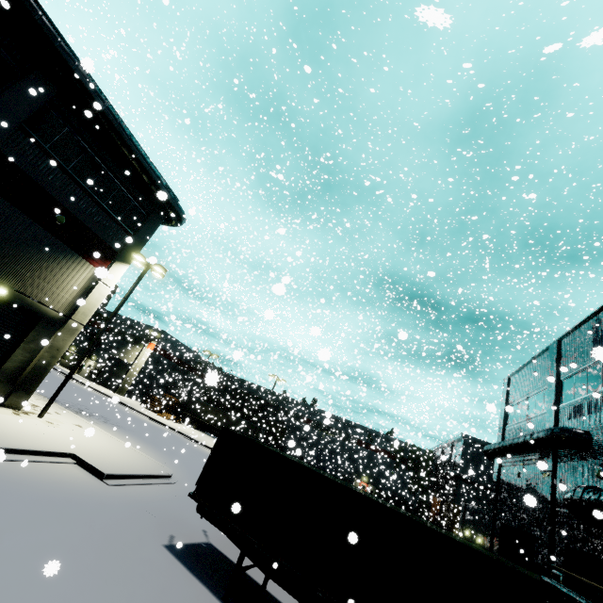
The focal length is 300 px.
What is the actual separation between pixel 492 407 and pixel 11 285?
19.0 metres

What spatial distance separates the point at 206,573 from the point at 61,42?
20084 mm

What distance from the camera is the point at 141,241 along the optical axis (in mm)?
19141

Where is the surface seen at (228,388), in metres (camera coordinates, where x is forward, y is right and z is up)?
(55.84, -13.52, -16.14)

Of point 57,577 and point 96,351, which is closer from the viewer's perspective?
point 57,577

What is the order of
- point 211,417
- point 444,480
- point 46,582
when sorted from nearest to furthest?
point 46,582 → point 211,417 → point 444,480

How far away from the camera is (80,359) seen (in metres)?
16.6

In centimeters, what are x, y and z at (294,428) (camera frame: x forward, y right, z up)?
(5806, -136, -2440)

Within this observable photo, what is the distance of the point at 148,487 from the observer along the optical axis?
13273 mm

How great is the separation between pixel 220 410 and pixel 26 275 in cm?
3744

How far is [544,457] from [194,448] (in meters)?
26.6

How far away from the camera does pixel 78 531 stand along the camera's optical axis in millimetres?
7922

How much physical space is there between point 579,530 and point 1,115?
29098mm

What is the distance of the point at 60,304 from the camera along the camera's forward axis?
15891 millimetres

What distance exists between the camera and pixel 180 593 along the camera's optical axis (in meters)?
7.29

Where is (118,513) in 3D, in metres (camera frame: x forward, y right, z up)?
(9.84, -5.98, -6.91)

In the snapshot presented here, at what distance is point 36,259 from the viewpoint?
1443 cm

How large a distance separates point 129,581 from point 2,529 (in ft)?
10.1

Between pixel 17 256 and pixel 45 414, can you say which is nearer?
pixel 17 256

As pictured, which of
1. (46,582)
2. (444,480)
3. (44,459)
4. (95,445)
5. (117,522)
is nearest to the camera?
(46,582)

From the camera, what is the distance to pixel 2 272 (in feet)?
44.0

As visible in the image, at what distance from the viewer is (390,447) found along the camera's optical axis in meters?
53.2

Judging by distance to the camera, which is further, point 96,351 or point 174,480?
point 96,351
